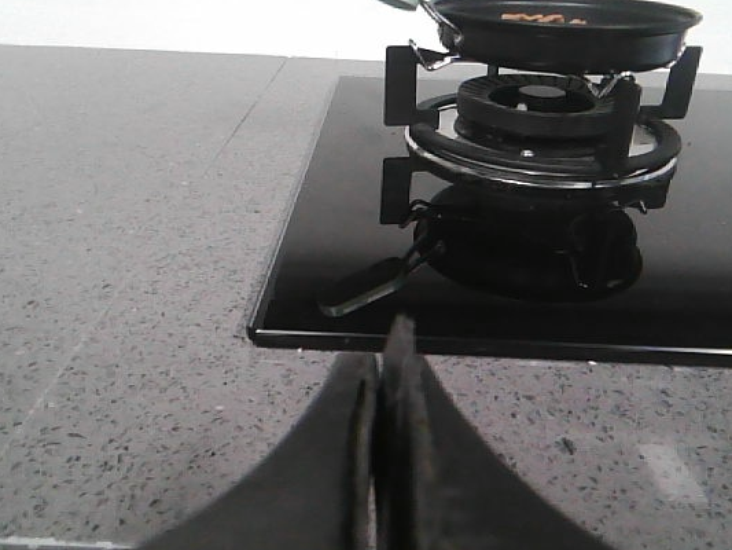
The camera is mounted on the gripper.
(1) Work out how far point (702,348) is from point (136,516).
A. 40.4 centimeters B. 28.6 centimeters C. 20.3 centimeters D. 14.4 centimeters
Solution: C.
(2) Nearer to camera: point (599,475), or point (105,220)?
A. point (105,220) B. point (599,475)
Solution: B.
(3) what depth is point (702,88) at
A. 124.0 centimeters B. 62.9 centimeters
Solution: B.
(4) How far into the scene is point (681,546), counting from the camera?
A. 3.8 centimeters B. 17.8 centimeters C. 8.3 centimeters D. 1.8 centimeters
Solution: B.
